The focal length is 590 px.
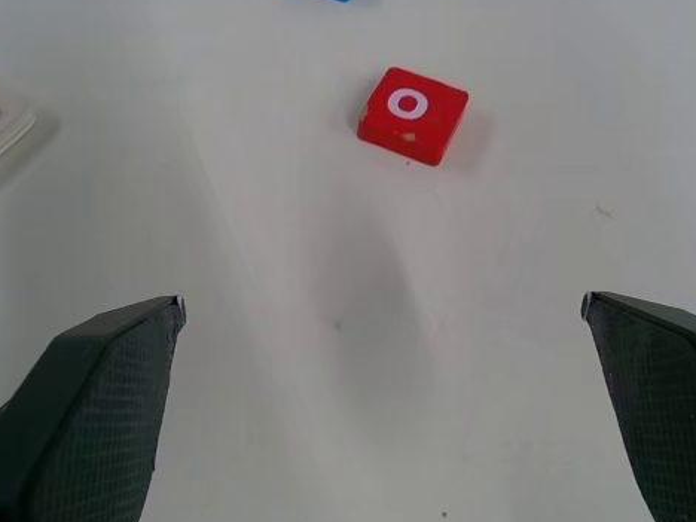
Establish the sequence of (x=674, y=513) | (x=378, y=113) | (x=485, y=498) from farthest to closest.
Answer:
(x=378, y=113) → (x=485, y=498) → (x=674, y=513)

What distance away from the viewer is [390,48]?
0.772 ft

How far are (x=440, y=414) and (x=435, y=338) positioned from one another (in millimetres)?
23

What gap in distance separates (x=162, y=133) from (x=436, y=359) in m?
0.13

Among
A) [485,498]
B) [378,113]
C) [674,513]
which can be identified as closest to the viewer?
[674,513]

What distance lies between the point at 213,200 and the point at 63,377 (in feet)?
0.45

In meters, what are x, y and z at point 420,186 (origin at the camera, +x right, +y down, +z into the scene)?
(0.025, -0.026, 0.202)

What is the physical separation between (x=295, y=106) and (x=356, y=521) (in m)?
0.14

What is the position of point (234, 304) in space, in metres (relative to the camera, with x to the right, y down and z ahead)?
(-0.035, 0.013, 0.181)

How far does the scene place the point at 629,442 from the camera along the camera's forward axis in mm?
88

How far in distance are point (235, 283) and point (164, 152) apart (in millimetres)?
61

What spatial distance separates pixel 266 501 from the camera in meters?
0.15

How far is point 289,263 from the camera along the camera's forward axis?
0.19 metres

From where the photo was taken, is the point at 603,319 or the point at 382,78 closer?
the point at 603,319

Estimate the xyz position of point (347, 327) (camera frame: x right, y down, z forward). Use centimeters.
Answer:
(0.0, 2.0, 17.7)

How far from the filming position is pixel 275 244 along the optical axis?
0.628 ft

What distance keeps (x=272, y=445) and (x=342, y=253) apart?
6.4 centimetres

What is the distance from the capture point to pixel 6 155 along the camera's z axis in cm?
21.1

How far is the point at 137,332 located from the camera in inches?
3.26

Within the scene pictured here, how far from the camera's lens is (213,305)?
0.18m

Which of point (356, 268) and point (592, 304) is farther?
point (356, 268)

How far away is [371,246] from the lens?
191mm

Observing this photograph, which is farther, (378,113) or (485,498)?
(378,113)
